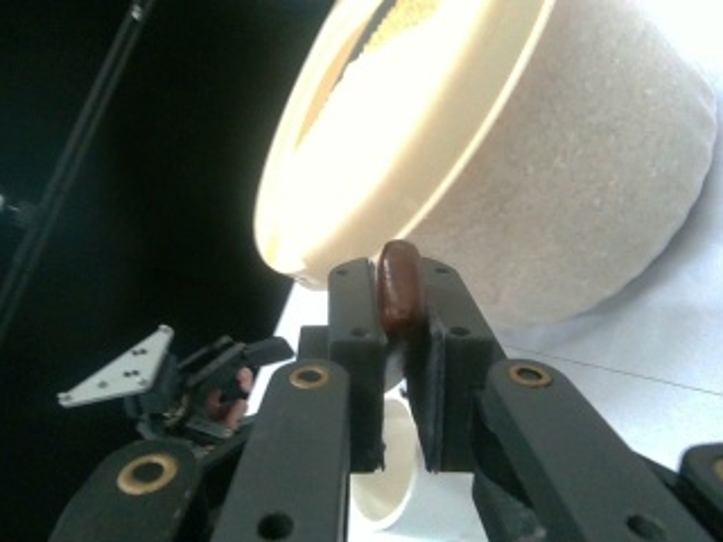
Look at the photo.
Depth to the tub located at 556,170, please. Use centimetres. Answer in JSON.
Answer: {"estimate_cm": 17.1}
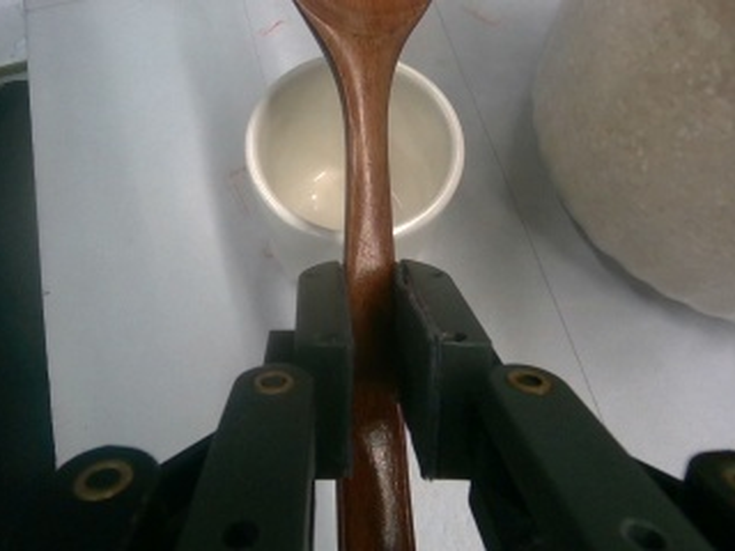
Depth to the brown wooden spoon located at 370,219, please. Use centimetres. Answer in JSON.
Answer: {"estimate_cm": 9.7}
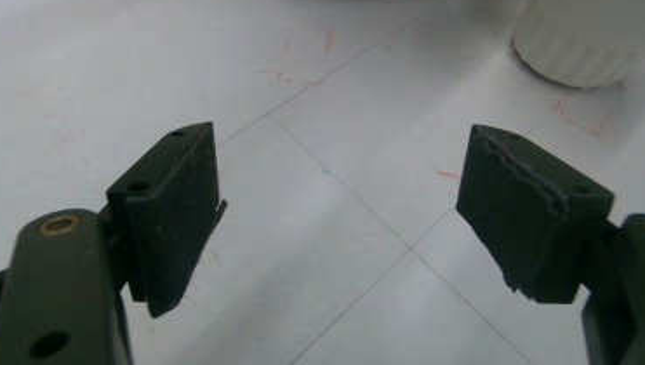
Depth to pixel 567,160, please. Use centimetres. Answer in JSON.
Answer: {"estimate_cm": 18.1}
